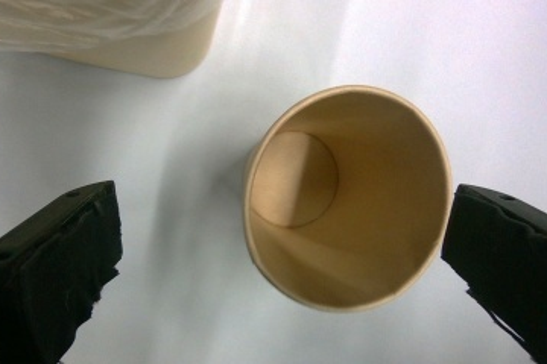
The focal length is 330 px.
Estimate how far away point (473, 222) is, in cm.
6.7
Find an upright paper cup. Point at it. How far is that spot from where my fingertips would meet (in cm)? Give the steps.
Where the fingertips would meet: at (278, 204), depth ≈ 11.4 cm
Upright paper cup: at (350, 194), depth ≈ 17.3 cm
Ahead = object depth - fingertip depth = 17.3 - 11.4 = 5.9 cm
Right of the fingertips ≈ 4.2 cm
Down from the fingertips ≈ -0.1 cm
Total distance = √(ahead² + right² + down²) = √(5.9² + 4.2² + (-0.1)²) = 7.2 cm
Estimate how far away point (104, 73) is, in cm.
16.8
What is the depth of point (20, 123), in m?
0.164
